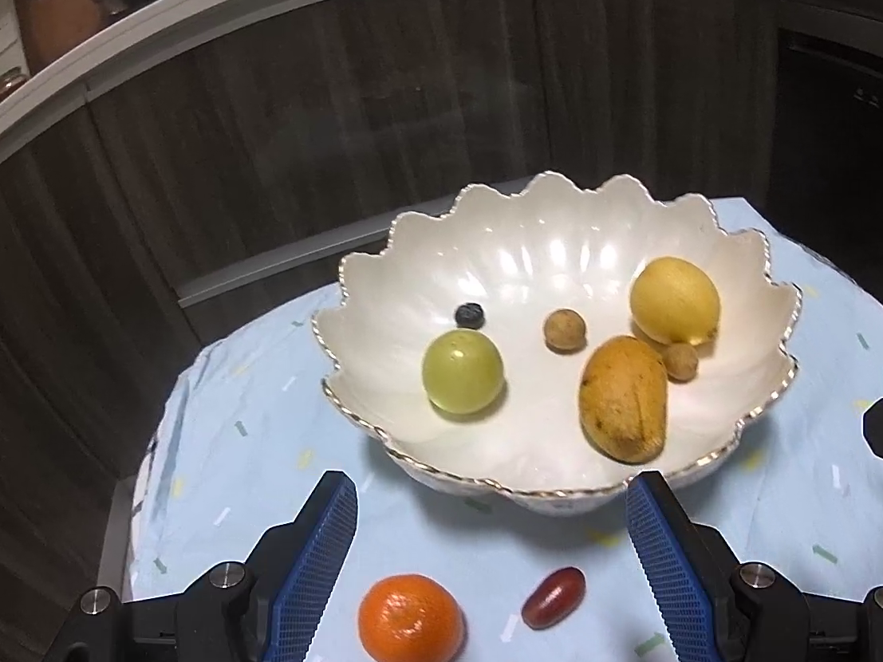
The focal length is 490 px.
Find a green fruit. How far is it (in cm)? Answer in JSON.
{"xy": [463, 376], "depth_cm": 26.7}
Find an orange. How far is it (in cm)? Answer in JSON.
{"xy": [410, 618], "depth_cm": 17.5}
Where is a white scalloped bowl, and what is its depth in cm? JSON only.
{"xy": [557, 243], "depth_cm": 37.8}
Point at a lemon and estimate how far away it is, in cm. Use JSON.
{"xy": [672, 297], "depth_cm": 27.7}
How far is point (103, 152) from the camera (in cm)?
44.8
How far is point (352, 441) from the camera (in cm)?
29.1
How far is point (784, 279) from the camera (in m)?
0.34
